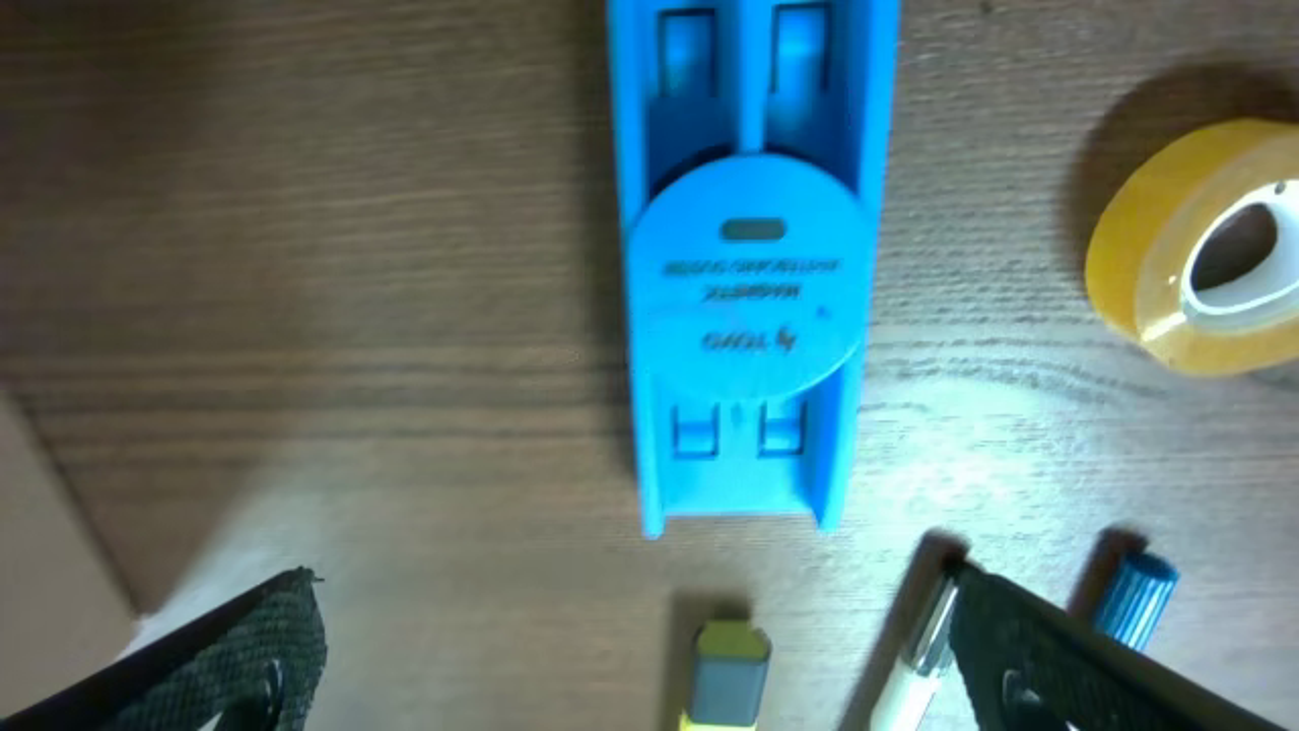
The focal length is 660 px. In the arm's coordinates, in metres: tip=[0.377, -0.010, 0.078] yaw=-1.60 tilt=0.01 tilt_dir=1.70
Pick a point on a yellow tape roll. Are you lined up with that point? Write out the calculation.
Yellow tape roll: at (1220, 331)
Spot straight below the gripper: (646, 399)
Offset right in the picture ≈ 0.131 m
Offset up in the picture ≈ 0.016 m
Picture right, in the arm's axes = (cos(yaw), sin(yaw)) = (cos(-1.60), sin(-1.60)) = (-0.029, -1.000)
Picture up, in the arm's axes = (-sin(yaw), cos(yaw)) = (1.000, -0.029)
Move = offset right · picture right + offset up · picture up = 0.131 · (-0.029, -1.000) + 0.016 · (1.000, -0.029) = (0.012, -0.131) m
Target = tip + move = (0.377, -0.010) + (0.012, -0.131) = (0.389, -0.141) m
Length of the move = √(0.012² + (-0.131)²) = 0.132 m
Lined up (within 0.02 m)? 0.132 ≥ 0.02, so no
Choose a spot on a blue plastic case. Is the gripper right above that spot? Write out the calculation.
Blue plastic case: at (751, 78)
Spot straight below the gripper: (646, 399)
Offset right in the picture ≈ 0.019 m
Offset up in the picture ≈ 0.069 m
Picture right, in the arm's axes = (cos(yaw), sin(yaw)) = (cos(-1.60), sin(-1.60)) = (-0.029, -1.000)
Picture up, in the arm's axes = (-sin(yaw), cos(yaw)) = (1.000, -0.029)
Move = offset right · picture right + offset up · picture up = 0.019 · (-0.029, -1.000) + 0.069 · (1.000, -0.029) = (0.068, -0.021) m
Target = tip + move = (0.377, -0.010) + (0.068, -0.021) = (0.445, -0.031) m
Length of the move = √(0.068² + (-0.021)²) = 0.071 m
Lined up (within 0.02 m)? 0.071 ≥ 0.02, so no
